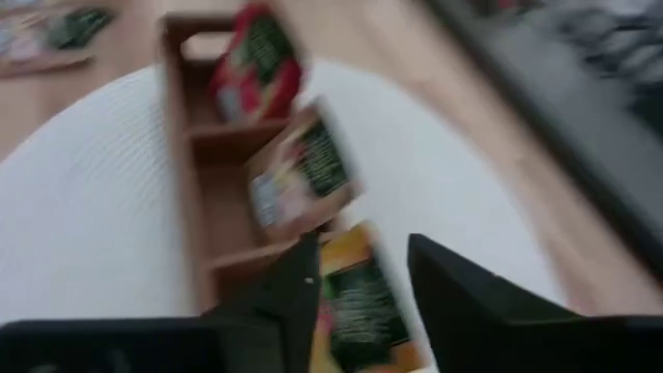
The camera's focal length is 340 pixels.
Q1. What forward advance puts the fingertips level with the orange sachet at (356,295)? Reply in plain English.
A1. Around 2.8 cm to go.

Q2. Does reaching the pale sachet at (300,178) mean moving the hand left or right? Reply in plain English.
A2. Left!

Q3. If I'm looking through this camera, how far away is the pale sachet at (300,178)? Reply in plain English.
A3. Roughly 19.1 cm.

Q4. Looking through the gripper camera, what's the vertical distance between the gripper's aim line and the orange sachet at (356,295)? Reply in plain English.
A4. Just 4.2 cm down.

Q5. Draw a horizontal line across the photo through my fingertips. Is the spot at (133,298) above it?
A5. No.

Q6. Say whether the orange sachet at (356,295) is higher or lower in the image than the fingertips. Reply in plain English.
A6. The orange sachet at (356,295) is lower in the image.

